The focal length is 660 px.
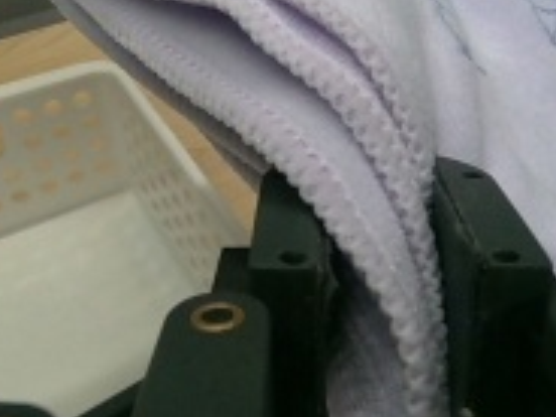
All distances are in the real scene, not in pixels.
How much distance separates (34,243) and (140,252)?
58 mm

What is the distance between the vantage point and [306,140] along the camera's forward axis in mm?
89

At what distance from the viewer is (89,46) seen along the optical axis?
0.489 m

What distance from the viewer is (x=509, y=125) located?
0.128m

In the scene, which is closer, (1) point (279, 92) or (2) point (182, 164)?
(1) point (279, 92)

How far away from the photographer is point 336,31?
0.094 meters

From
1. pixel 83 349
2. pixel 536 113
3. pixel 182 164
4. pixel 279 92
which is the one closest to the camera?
pixel 279 92

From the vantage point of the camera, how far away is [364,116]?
0.297 ft

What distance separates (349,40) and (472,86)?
0.043 metres

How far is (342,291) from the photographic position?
3.67 inches

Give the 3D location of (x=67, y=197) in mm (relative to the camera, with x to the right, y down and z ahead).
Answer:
(-115, -6, 368)

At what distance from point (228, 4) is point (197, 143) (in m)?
0.326

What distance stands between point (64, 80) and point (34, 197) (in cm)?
7.0

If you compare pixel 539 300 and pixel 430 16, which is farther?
pixel 430 16

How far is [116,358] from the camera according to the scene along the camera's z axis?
0.313 m

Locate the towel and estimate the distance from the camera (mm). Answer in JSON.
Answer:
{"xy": [509, 40], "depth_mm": 147}

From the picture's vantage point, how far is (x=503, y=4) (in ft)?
0.510

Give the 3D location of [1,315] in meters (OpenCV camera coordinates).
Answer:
(-0.135, 0.052, 0.328)
